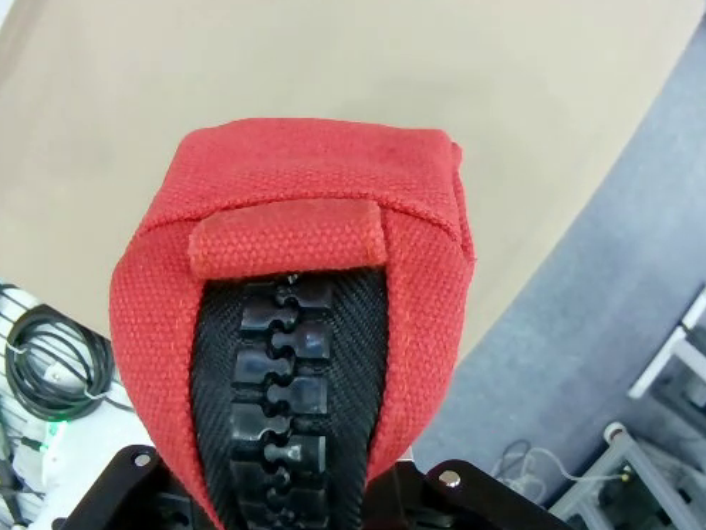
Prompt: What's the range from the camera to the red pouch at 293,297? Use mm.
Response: 71 millimetres

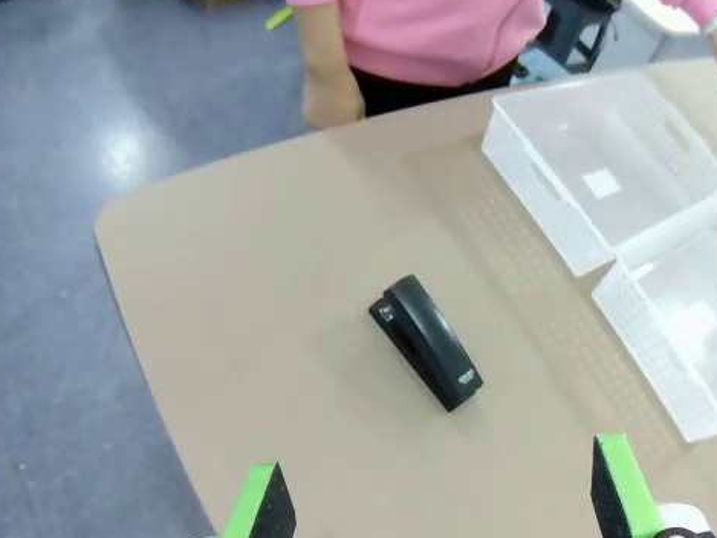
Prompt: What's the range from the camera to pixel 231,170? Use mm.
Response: 557 millimetres

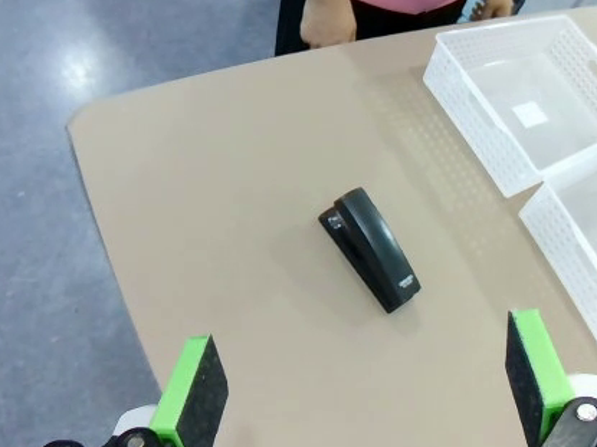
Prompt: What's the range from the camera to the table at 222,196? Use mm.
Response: 511 millimetres

